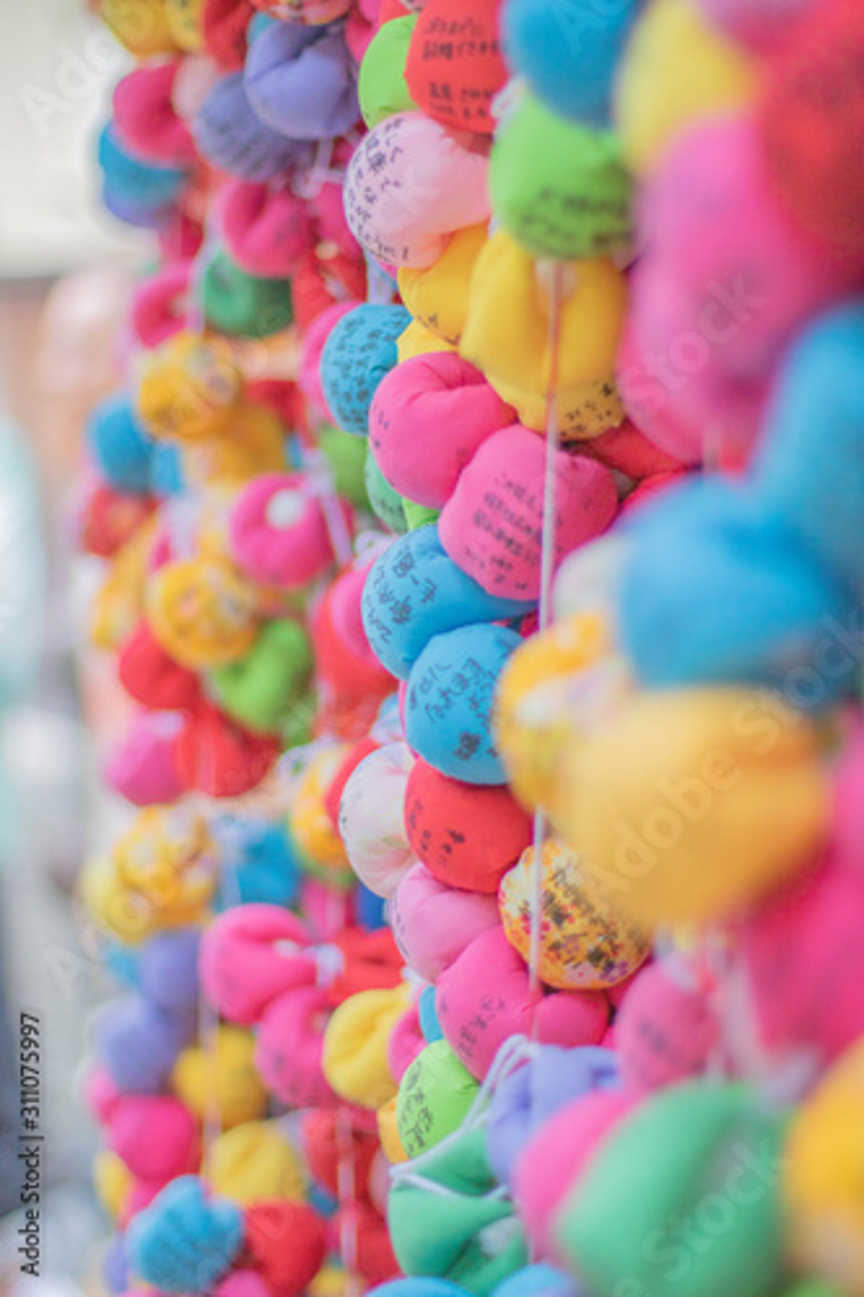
the blue fabric ball located at [727, 597] span across - 6.5 cm
the pink fabric ball located at [517, 512] span across - 5.5 cm
farther of the red fabric ball located at [346, 678] and the white string located at [546, 584] - The red fabric ball
Distance (the green fabric ball located at [559, 185], the pink fabric ball located at [517, 512]) - 12.5 cm
